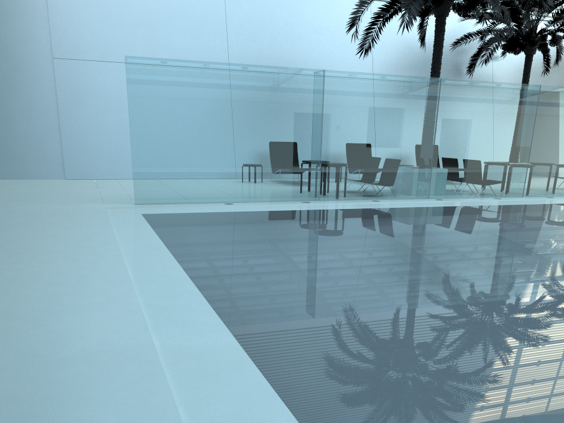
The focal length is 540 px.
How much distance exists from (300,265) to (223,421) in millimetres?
3647

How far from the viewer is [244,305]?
15.4ft

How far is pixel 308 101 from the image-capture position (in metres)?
11.9

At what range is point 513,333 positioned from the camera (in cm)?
410

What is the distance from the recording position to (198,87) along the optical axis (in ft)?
36.4

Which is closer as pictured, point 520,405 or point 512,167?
point 520,405

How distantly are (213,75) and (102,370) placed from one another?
8.70m

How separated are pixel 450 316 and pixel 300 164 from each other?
7.79 metres

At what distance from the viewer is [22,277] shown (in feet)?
17.4

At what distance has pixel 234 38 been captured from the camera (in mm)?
18094

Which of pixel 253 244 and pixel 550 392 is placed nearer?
pixel 550 392

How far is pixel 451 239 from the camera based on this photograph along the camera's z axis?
817cm

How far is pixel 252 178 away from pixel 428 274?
20.6 feet

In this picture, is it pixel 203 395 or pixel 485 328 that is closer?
pixel 203 395

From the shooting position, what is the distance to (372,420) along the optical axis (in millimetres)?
2713

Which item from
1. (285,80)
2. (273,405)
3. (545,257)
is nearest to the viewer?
(273,405)

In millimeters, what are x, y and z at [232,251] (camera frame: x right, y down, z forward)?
(-636, 504, 6976)

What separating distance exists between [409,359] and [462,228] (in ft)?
19.9

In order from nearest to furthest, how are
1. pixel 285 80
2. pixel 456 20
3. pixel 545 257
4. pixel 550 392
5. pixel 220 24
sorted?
pixel 550 392
pixel 545 257
pixel 285 80
pixel 220 24
pixel 456 20

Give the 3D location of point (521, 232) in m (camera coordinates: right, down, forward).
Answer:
(3.90, 0.35, 8.87)

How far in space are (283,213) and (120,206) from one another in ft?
10.1

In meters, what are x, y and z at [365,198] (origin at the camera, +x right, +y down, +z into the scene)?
(1.90, -0.27, 12.62)

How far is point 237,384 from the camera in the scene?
3098 millimetres
